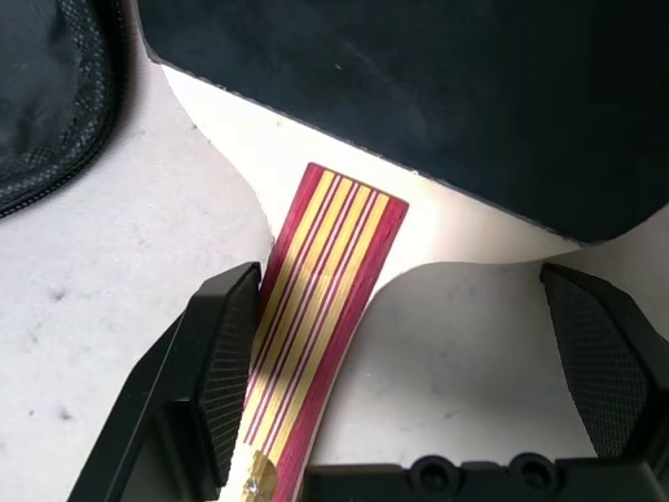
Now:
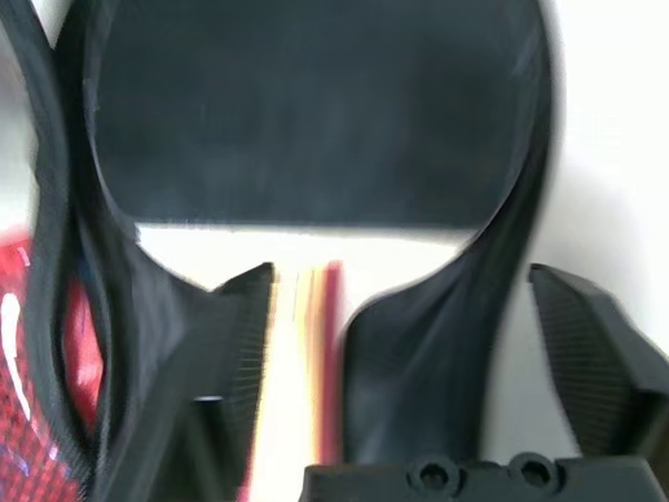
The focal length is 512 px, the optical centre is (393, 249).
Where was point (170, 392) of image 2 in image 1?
on the gripper
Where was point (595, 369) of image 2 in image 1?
on the gripper
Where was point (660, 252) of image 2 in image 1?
out of view
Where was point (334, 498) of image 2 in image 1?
on the gripper
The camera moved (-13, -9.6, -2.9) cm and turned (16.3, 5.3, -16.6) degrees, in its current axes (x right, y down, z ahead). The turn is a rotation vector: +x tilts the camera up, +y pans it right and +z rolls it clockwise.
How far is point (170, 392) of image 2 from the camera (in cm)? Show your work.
Same point in image 1: it moves with the camera, so can't triangulate
Depth ≈ 8.1 cm
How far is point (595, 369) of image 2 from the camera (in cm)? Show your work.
Same point in image 1: it moves with the camera, so can't triangulate
Depth ≈ 10.2 cm
